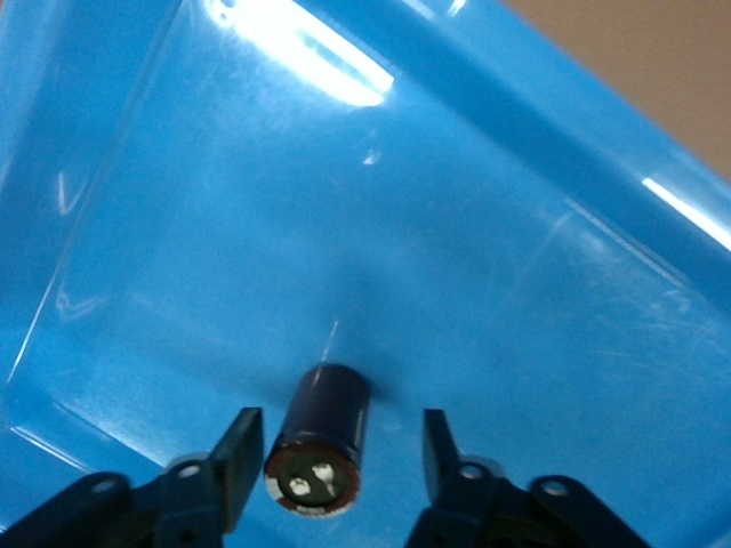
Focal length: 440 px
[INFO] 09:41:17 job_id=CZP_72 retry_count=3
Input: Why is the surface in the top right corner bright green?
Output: It isn't green; the surface in the top right corner is brown.
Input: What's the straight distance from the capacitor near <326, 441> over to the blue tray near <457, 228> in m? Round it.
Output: 0.08 m
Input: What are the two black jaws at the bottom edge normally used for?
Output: They are normally used for gripping and picking up objects.
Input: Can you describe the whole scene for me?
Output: The camera looks down into a shiny blue plastic container with bright light reflections on its surface. A dark cylindrical component with two metal terminals on its end lies near the bottom of the view, between two black gripper fingers. A patch of plain brown surface shows at the upper right.
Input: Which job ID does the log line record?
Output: The log line records the job ID CZP_72.
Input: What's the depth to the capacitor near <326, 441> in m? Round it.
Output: 0.13 m
